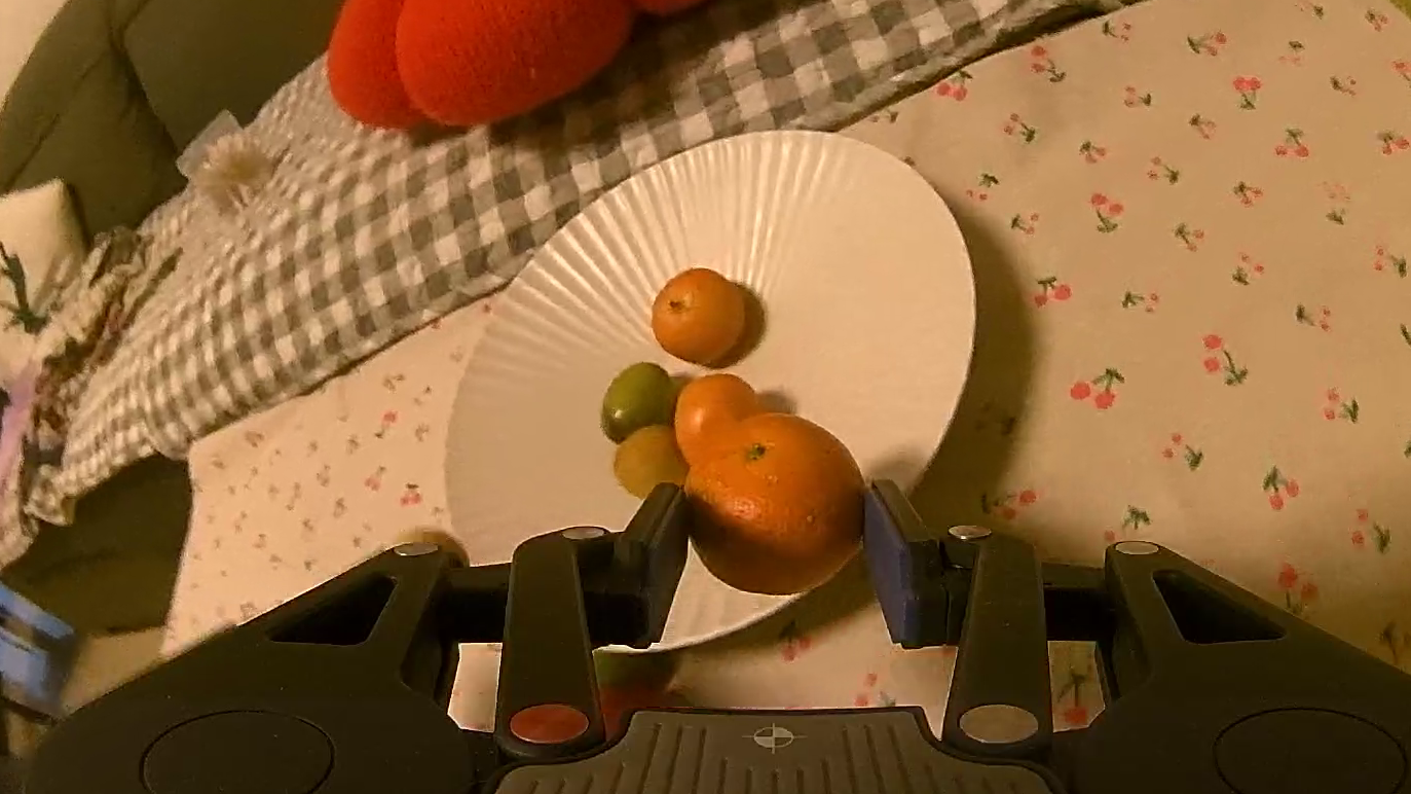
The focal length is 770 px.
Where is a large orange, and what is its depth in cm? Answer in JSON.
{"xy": [777, 497], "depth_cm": 13.2}
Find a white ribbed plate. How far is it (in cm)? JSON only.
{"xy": [852, 256], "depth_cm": 27.6}
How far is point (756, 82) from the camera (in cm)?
35.3
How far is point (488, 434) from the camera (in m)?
0.289
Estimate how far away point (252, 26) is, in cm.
76.4
